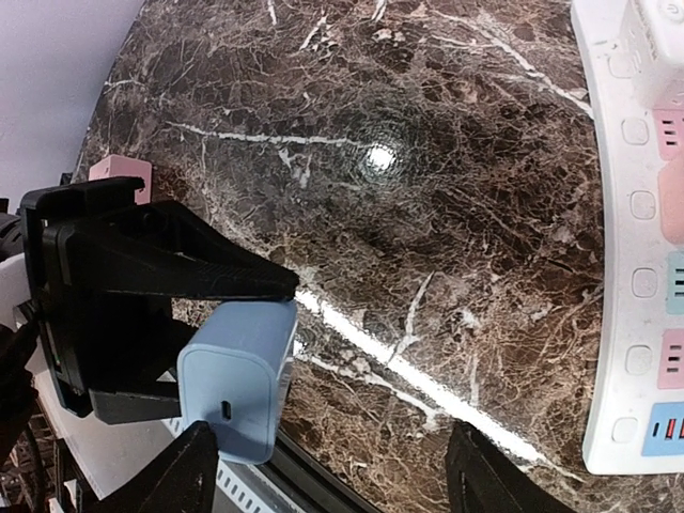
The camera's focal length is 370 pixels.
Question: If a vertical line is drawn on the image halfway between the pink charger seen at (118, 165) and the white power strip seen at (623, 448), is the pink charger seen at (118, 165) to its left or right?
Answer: left

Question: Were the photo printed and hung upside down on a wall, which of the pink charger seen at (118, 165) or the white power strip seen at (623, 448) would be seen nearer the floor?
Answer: the pink charger

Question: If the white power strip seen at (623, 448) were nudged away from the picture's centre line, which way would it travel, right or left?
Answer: right

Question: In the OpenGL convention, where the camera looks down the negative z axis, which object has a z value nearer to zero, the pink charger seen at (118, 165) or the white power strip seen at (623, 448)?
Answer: the white power strip

